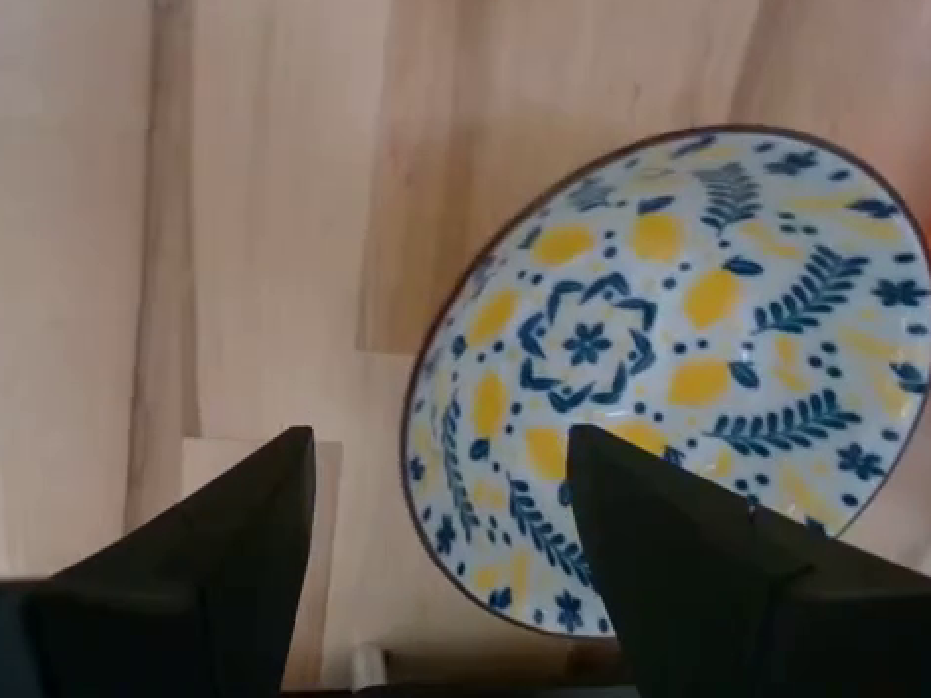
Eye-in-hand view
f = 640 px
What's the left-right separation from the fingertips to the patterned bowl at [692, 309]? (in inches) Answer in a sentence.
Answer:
Relative to the jaws, the side-to-side position of the patterned bowl at [692, 309] is 2.8 inches right.
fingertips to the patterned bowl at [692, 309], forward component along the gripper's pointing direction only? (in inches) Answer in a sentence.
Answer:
In the pointing direction, the distance still to close between the jaws and the patterned bowl at [692, 309] is 2.7 inches.
